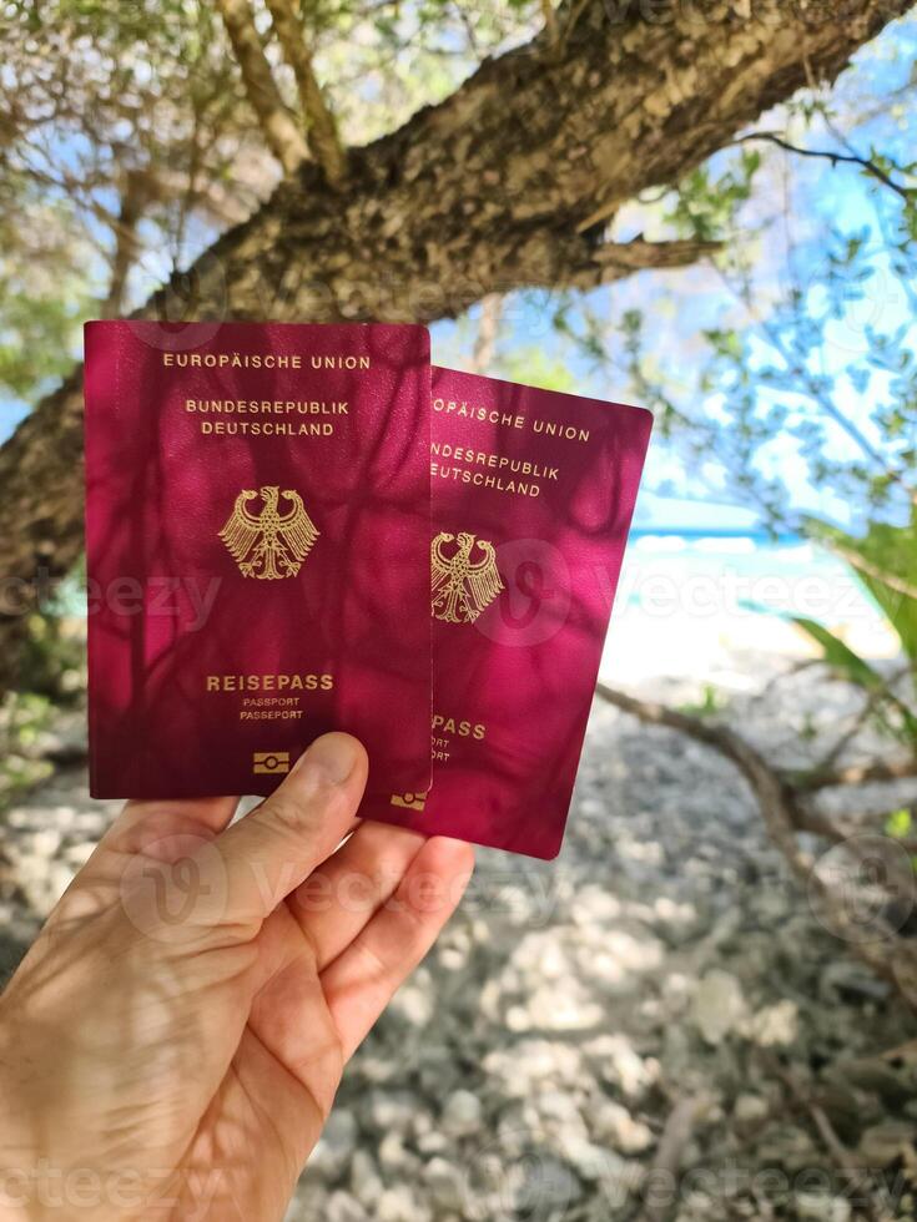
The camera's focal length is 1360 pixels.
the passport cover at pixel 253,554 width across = 0.089 m
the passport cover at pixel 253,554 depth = 0.360 m
